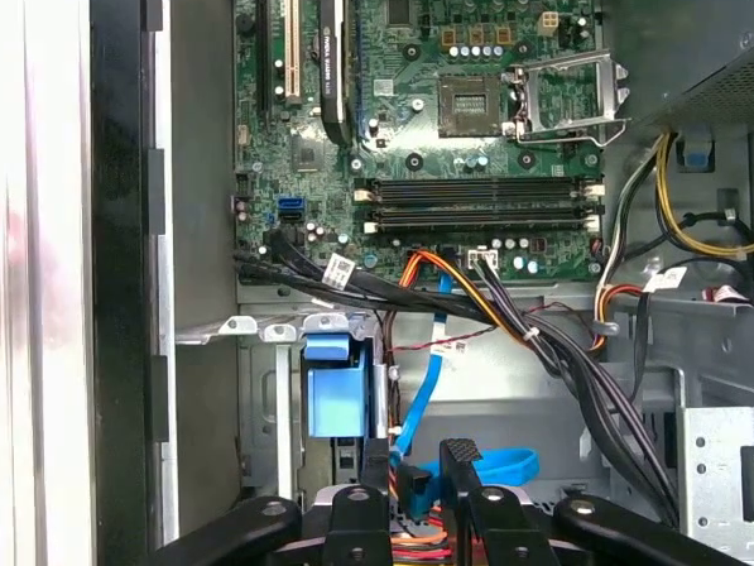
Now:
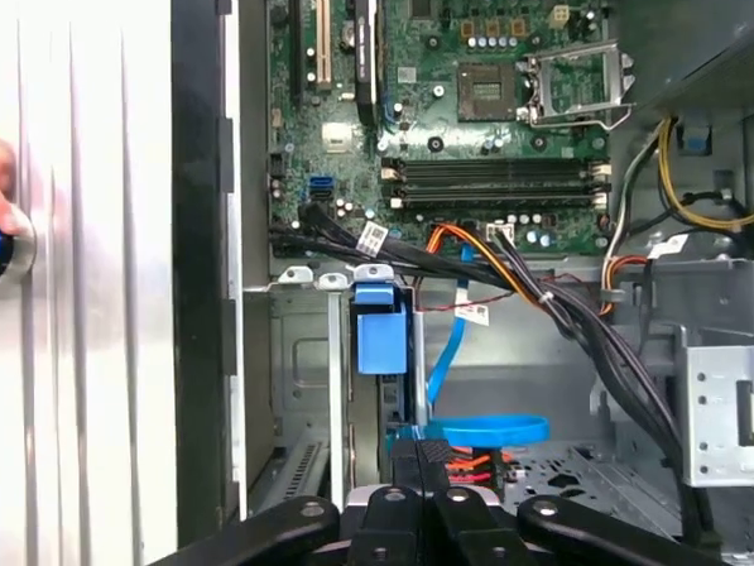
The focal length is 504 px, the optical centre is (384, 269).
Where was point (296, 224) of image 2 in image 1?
[263, 249]
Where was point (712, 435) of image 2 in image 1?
[713, 508]
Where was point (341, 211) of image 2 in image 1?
[312, 236]
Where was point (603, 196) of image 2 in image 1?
[595, 219]
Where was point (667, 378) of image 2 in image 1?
[666, 416]
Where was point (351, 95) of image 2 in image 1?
[320, 111]
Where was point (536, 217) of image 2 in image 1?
[523, 242]
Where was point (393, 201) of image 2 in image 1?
[367, 225]
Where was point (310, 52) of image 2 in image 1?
[278, 63]
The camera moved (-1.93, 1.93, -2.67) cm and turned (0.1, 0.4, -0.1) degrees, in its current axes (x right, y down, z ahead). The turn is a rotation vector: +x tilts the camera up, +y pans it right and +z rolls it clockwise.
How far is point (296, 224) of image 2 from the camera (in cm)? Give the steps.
In image 1: (263, 249)
Lens distortion: small
Corrected for the turn = (263, 249) rotated by (-0.1, -0.4, 0.1) degrees = (259, 250)
Disparity in x = 259 − 296 = -37 px
Pixels from centre = 259 − 384 = -125 px
Depth = (focal length × move right − pixels from centre × move ahead) / disparity = (504 × (-1.93) − (-125) × (-2.67)) / (-37) = (-972.72 − 333.75) / (-37) = -1306.47 / (-37) = 35.3 cm
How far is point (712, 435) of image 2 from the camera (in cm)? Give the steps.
In image 1: (713, 508)
Lens distortion: small
Corrected for the turn = (713, 508) rotated by (-0.1, -0.4, 0.1) degrees = (708, 509)
Disparity in y = 509 − 435 = 74 px
Pixels from centre = 509 − 269 = 240 px
Depth = (focal length × move down − pixels from centre × move ahead) / disparity = (504 × 1.93 − 240 × (-2.67)) / 74 = (972.72 − (-640.8)) / 74 = 1613.52 / 74 = 21.8 cm
